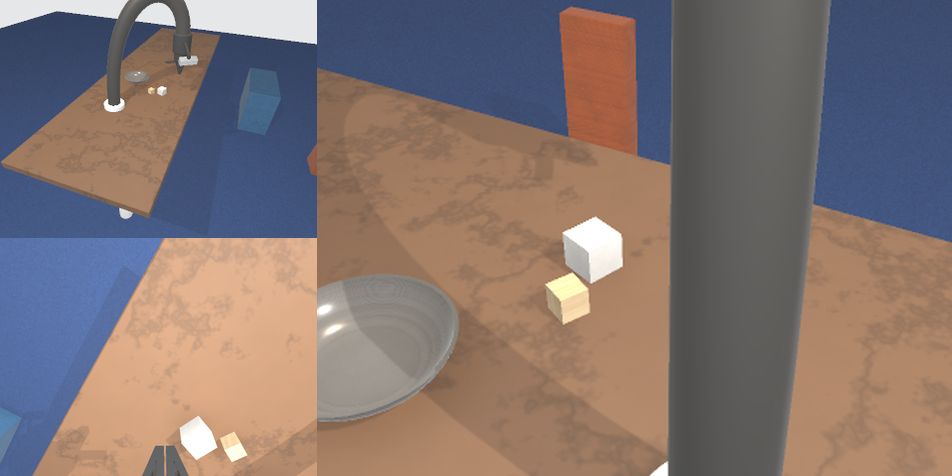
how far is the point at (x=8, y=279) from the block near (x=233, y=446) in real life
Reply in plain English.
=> The segment joining the block near (x=233, y=446) and the point at (x=8, y=279) has a length of 1.349 meters.
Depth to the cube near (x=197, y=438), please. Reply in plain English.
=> Relative to the camera, the cube near (x=197, y=438) sits at a depth of 0.235 meters.
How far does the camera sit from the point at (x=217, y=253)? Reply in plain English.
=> From where the picture was taken, the point at (x=217, y=253) is about 0.205 meters away.
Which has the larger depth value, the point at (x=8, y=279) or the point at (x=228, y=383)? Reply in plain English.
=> Of the point at (x=8, y=279) and the point at (x=228, y=383), the one sitting further away is the point at (x=8, y=279).
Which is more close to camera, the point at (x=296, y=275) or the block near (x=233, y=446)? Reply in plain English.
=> Between the point at (x=296, y=275) and the block near (x=233, y=446), the lens is nearest to the point at (x=296, y=275).
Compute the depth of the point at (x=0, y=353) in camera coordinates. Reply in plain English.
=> From the viewpoint of this photo, the point at (x=0, y=353) is 1.200 meters away.
